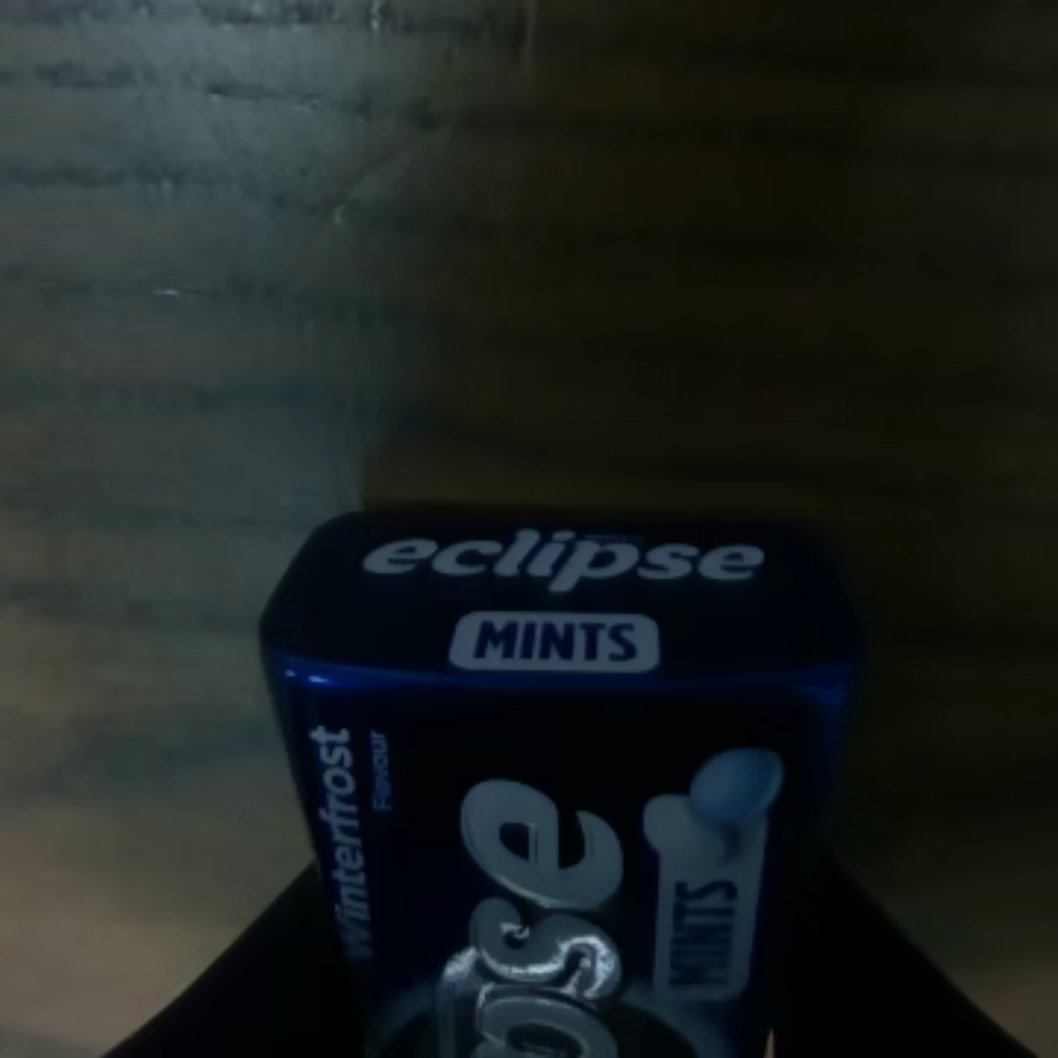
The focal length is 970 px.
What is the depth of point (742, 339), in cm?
7.0
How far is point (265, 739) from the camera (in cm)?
8.8
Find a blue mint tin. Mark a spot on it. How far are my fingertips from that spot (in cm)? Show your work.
Where the fingertips would meet: pixel (597, 834), depth ~ 9.9 cm
Blue mint tin: pixel (565, 768), depth ~ 5.7 cm
Forward = object depth - fingertip depth = 5.7 - 9.9 = -4.2 cm
Right of the fingertips ~ -0.2 cm
Down from the fingertips ~ -1.7 cm
Total distance = sqrt(forward**2 + right**2 + down**2) = sqrt((-4.2)**2 + (-0.2)**2 + (-1.7)**2) = 4.5 cm
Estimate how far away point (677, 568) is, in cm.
6.5
